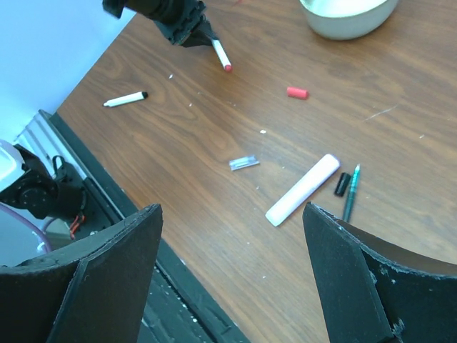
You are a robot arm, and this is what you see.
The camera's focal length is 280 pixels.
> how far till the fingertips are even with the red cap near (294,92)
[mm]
Close to 284 millimetres.
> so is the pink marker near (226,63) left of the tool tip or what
yes
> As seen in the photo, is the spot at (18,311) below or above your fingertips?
In the photo, the spot at (18,311) is below the fingertips.
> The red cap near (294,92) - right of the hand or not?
yes
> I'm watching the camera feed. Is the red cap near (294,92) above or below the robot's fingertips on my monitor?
The red cap near (294,92) appears above the robot's fingertips in the frame.
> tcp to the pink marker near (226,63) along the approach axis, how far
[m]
0.369 metres in the pointing direction.
